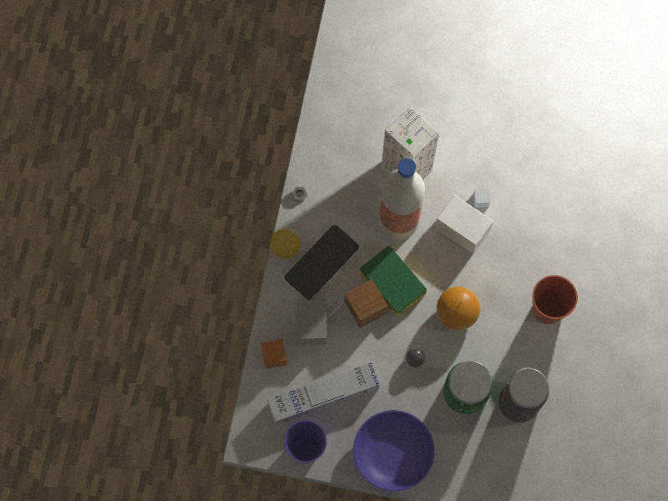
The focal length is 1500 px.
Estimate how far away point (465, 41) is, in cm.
294.1
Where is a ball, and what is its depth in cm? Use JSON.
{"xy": [415, 357], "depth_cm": 272.3}
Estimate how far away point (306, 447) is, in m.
2.708
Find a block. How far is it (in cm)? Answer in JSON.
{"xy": [366, 303], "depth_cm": 272.9}
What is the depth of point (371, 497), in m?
3.316
